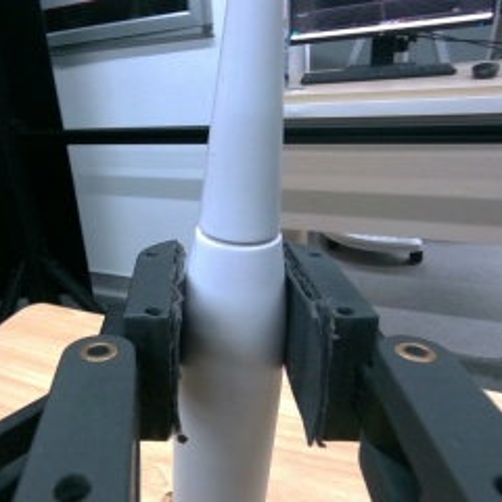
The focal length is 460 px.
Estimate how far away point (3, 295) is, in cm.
161.6
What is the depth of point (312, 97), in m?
1.232
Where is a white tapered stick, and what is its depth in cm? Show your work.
Location: (231, 362)
Opposite edges: (192, 248), (280, 254)
Size in pixels = √((280 - 192)² + (254 - 248)²) = 88 px
True size ≈ 1.7 cm
Depth = focal length · true size / size in pixels = 460 · 1.7 / 88 = 8.9 cm
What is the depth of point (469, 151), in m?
1.143
